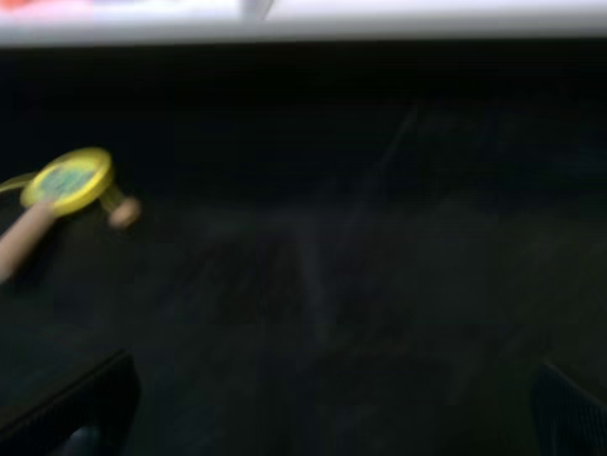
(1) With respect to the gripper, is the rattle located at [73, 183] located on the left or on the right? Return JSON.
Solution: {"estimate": "left"}
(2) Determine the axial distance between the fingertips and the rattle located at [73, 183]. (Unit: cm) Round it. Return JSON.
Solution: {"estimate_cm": 18}
